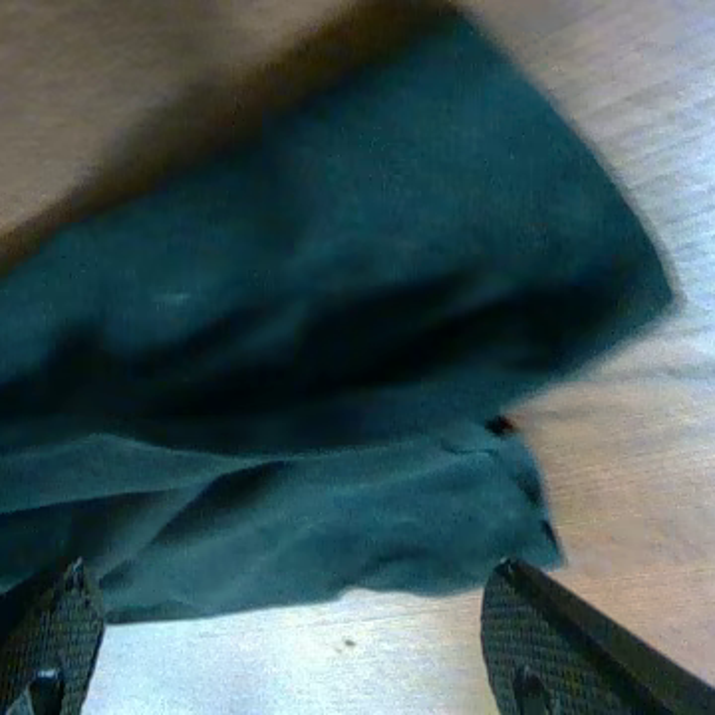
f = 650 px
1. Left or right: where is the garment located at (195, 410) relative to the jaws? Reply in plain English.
Left.
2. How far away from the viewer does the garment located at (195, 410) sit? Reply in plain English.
Somewhere near 17.6 centimeters.
